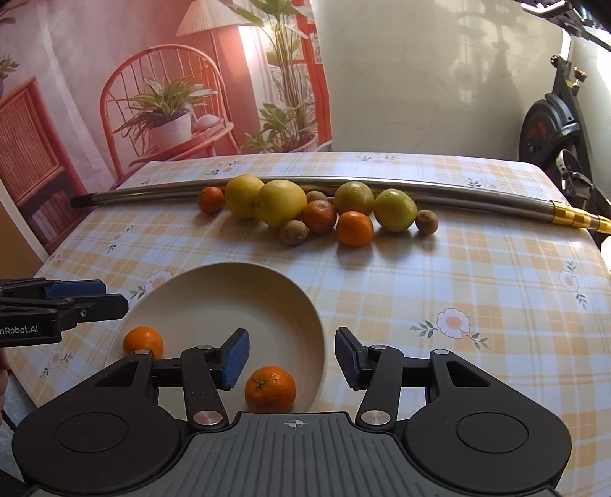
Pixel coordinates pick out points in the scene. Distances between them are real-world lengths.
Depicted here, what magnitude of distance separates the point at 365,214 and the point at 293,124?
35.71 inches

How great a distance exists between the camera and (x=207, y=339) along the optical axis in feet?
0.79

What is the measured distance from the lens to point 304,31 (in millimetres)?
837

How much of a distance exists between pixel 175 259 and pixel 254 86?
81.0cm

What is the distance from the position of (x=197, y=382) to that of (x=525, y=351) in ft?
0.81

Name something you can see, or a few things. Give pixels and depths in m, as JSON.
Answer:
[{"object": "tablecloth", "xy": [477, 275], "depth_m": 0.236}, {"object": "cream plate", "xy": [229, 291], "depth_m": 0.268}, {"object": "long steel pole", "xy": [458, 191], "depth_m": 0.293}]

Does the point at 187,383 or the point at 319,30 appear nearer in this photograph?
the point at 187,383

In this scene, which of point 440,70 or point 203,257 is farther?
point 440,70

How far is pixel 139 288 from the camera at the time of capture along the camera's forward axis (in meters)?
0.31

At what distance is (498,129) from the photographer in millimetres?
1008

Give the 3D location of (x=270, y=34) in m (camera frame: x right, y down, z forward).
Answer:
(-0.084, -0.835, 0.764)

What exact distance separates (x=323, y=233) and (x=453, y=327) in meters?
0.17

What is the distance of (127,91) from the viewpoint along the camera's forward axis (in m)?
0.58

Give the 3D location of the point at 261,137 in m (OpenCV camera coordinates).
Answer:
(-0.122, -0.488, 0.982)

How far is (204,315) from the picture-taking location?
25.9 cm

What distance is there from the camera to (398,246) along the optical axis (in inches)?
11.16

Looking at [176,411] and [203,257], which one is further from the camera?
[203,257]

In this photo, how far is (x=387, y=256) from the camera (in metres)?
0.28
